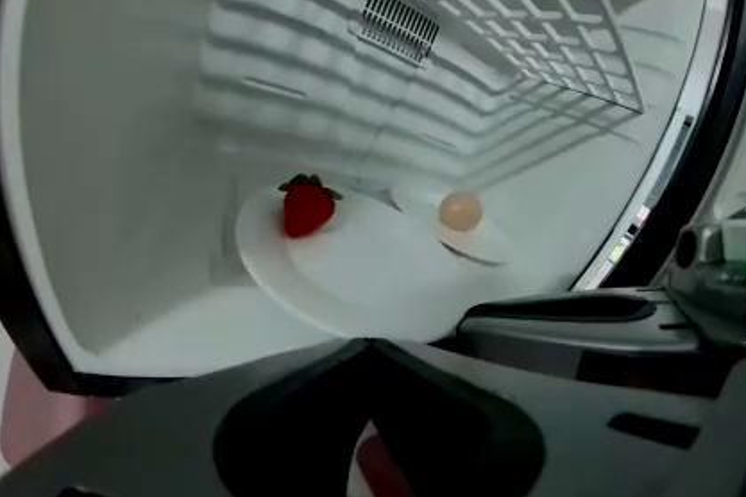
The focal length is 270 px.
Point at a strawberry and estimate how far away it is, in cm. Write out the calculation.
Location: (308, 202)
Opposite edges: (308, 177), (314, 232)
Size in pixels = √((314 − 308)² + (232 − 177)²) = 55 px
Physical size ≈ 3.4 cm
Depth = focal length × physical size ÷ size in pixels = 270 × 3.4 ÷ 55 = 16.7 cm
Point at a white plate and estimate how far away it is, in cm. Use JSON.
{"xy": [483, 244], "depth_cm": 26.6}
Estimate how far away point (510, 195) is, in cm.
30.9
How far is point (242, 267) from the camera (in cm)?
12.8
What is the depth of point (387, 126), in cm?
29.5
